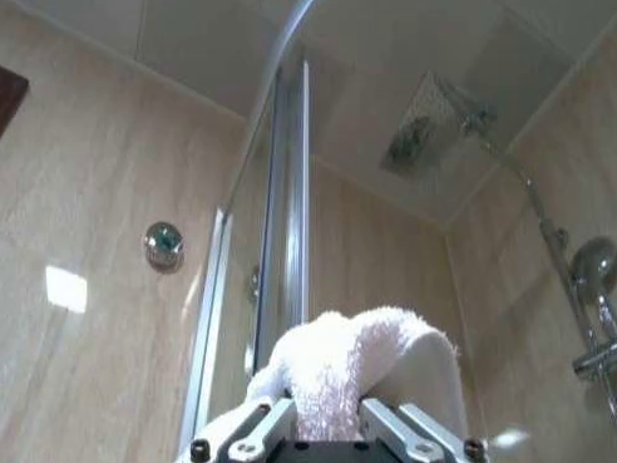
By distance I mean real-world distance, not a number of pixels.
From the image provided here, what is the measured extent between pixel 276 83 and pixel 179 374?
54.9 centimetres

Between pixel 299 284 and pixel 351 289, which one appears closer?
pixel 299 284

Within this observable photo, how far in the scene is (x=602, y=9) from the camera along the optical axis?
1247 millimetres

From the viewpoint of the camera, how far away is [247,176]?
107.7cm

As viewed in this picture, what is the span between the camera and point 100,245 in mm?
996

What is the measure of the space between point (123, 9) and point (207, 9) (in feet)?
0.84

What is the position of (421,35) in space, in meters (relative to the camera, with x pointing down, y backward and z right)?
(-0.451, -1.286, 0.348)

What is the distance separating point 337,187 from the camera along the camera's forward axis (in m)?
1.56

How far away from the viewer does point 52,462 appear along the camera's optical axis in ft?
2.43

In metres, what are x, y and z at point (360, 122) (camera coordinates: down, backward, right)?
(-0.286, -1.455, 0.181)

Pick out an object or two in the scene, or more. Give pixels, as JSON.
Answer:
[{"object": "towel", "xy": [335, 369]}]

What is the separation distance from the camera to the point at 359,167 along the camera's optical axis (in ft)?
5.12

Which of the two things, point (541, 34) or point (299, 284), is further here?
point (541, 34)

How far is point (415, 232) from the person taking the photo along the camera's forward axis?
1659 millimetres

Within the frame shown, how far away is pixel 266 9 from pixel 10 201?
2.621 feet

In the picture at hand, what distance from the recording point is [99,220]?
3.370 feet

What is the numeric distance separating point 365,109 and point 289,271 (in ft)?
3.04
